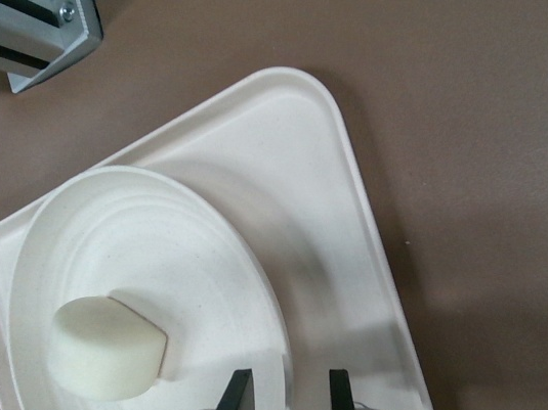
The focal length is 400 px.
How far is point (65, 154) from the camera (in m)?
0.252
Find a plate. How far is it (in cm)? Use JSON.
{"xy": [139, 235], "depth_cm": 22.3}
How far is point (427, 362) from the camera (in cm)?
17.1
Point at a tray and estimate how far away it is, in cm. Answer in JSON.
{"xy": [293, 164], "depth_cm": 18.4}
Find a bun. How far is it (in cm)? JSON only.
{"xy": [103, 348], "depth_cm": 19.6}
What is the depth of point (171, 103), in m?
0.216
